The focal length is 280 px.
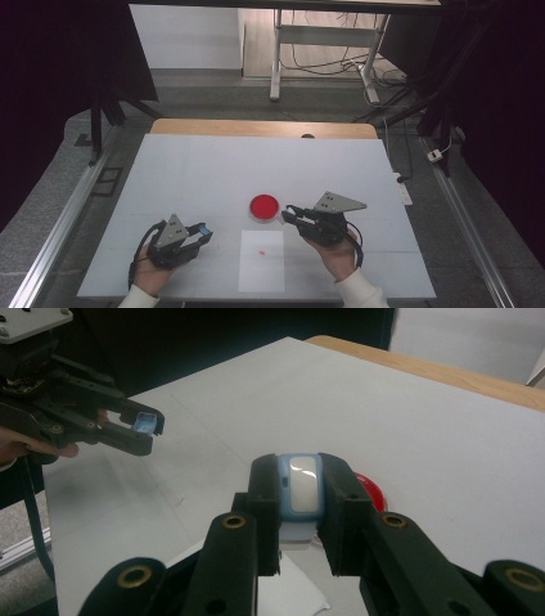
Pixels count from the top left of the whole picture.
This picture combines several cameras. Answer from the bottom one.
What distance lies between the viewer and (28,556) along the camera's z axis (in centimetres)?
104.7

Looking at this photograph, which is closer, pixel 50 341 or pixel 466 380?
pixel 50 341

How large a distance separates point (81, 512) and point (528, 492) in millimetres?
422

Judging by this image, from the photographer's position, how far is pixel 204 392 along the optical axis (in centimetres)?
45.6

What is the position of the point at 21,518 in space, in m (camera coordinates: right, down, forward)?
(-1.055, 0.239, 1.168)

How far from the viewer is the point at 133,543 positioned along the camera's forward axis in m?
0.251

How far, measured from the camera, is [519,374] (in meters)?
1.385

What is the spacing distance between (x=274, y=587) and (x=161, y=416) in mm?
177

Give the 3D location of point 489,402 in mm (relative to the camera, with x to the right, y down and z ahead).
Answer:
(269, -75, 342)

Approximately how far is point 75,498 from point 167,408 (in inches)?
7.24

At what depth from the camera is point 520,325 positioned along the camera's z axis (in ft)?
4.165

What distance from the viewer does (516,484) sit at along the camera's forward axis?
0.245 m

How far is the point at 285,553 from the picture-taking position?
22.5 centimetres

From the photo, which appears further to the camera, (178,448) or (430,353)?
(430,353)

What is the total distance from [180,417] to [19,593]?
1.038 m

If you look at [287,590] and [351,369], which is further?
[351,369]

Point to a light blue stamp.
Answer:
(298,484)

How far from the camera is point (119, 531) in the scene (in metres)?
0.263
